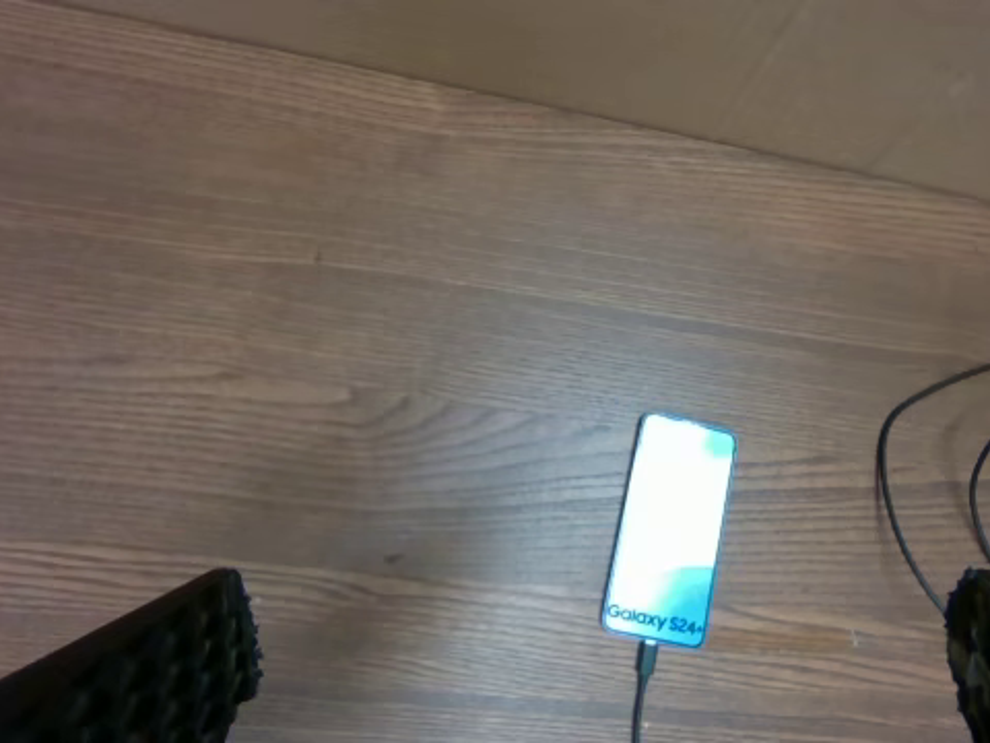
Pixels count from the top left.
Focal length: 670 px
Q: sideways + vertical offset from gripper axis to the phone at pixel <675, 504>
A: right: 6.7 centimetres and down: 23.0 centimetres
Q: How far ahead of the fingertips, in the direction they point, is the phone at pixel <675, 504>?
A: 32.8 centimetres
